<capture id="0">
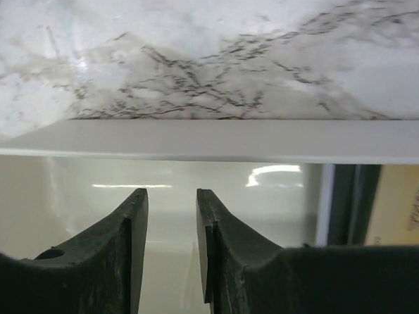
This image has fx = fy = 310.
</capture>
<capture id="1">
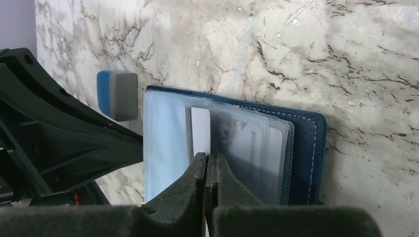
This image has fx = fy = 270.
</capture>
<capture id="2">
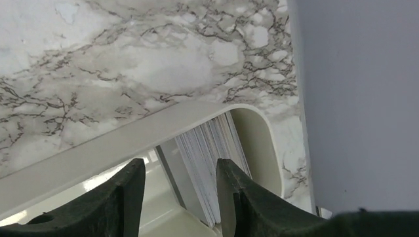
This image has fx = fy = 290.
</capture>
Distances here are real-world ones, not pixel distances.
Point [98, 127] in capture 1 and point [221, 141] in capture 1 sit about 10 centimetres from each other.
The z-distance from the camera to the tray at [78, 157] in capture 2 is 19 centimetres.
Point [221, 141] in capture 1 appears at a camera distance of 16 centimetres.
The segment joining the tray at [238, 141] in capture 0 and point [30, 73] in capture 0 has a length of 15 centimetres.
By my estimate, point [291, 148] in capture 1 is 13 centimetres from the camera.
